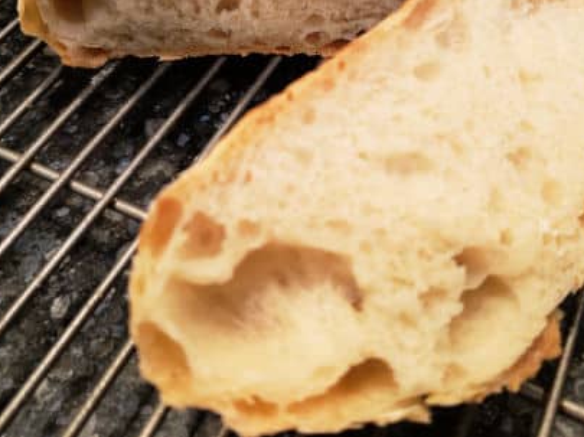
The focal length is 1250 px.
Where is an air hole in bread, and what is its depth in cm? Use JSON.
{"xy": [264, 306], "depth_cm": 25.7}
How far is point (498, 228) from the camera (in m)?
0.261
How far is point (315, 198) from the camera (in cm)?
25.5
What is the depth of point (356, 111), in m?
0.266
